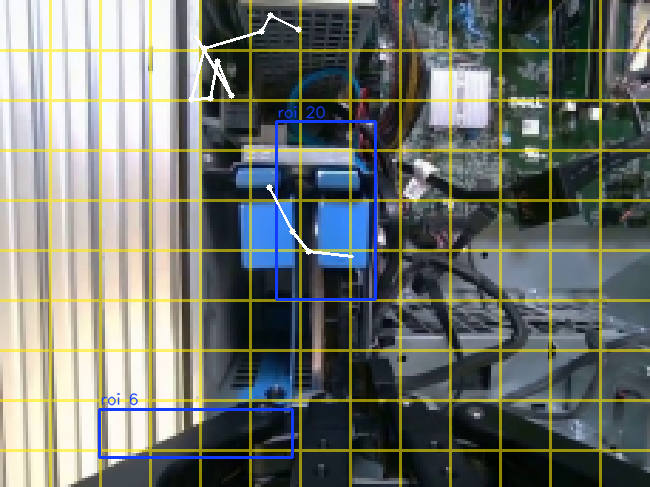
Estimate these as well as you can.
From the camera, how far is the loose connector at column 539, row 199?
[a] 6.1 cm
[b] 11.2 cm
b
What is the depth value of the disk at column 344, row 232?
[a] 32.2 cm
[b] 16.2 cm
b
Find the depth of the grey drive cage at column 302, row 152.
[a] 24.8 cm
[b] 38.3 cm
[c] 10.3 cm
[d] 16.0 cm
d
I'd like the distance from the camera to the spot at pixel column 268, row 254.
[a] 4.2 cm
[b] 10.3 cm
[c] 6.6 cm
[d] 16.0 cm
d
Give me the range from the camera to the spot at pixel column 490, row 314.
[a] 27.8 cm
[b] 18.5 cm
a
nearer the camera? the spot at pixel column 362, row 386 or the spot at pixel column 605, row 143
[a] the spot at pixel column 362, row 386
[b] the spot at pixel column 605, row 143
a
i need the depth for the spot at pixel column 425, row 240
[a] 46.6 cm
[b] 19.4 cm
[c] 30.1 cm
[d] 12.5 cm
c
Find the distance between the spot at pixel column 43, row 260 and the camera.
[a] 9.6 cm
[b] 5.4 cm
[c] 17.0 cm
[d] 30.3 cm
d
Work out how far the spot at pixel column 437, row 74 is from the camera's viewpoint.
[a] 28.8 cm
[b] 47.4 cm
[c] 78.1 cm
a
